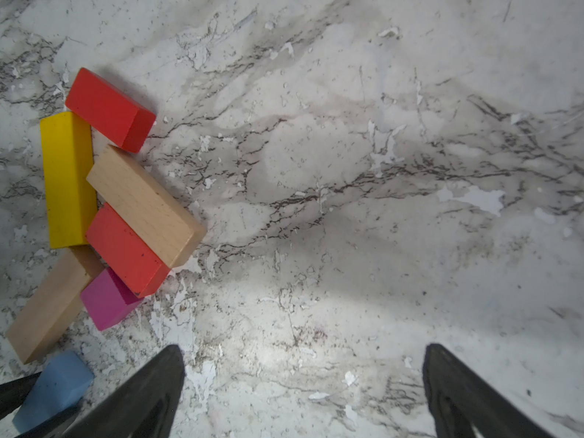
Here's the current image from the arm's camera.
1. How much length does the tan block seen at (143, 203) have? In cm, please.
9.4
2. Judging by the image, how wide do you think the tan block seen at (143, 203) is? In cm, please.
3.2
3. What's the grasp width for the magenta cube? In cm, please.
3.3
